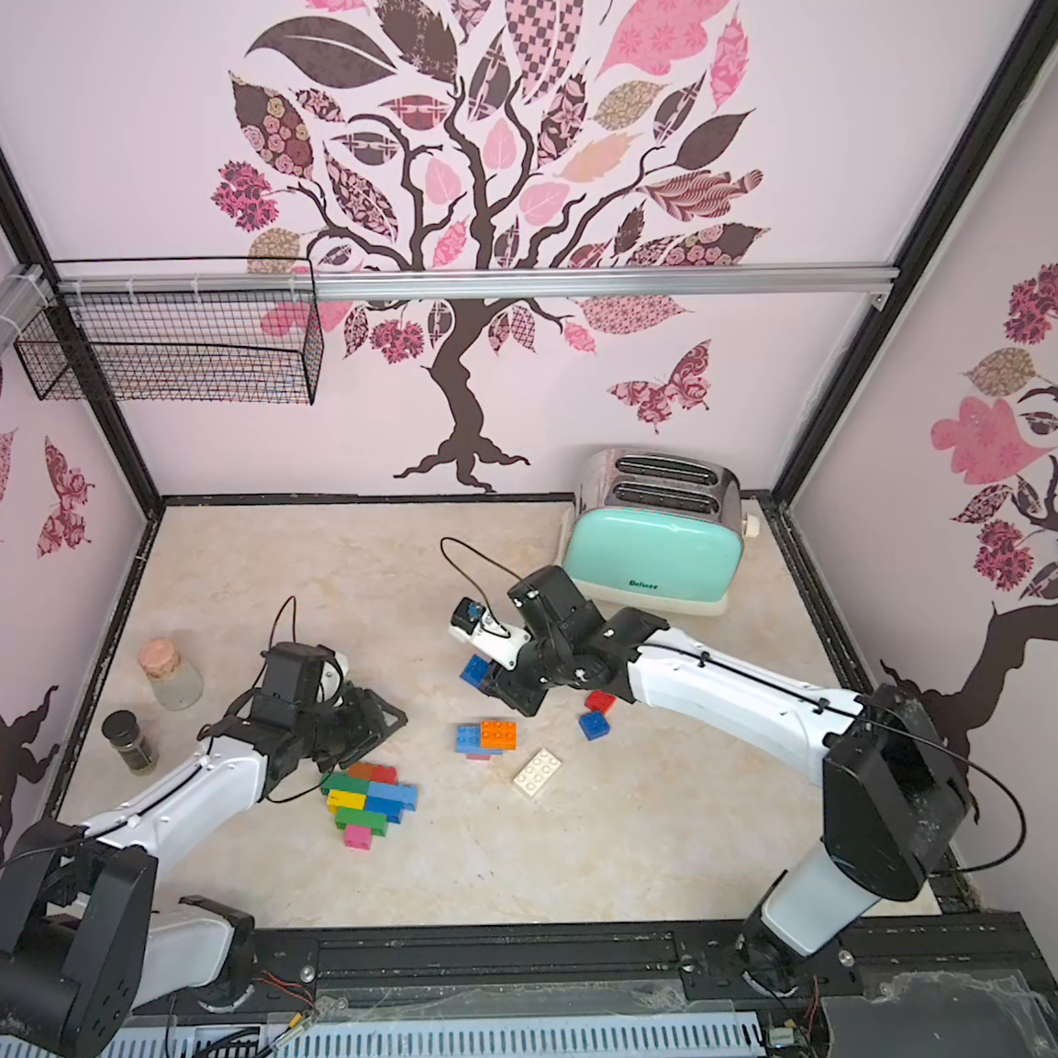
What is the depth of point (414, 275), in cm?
95.3
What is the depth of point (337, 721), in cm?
76.8
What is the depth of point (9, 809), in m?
0.87
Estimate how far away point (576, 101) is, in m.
0.80
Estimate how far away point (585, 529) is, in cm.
98.5
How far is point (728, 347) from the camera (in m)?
1.08
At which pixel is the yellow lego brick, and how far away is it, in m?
(336, 800), 0.853 m
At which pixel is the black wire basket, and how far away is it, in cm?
(104, 332), 96.7 cm
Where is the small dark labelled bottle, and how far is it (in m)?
(120, 727), 0.838 m
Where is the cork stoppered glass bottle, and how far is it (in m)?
(175, 681), 0.917 m
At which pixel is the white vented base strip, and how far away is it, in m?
(298, 1045), 0.708 m
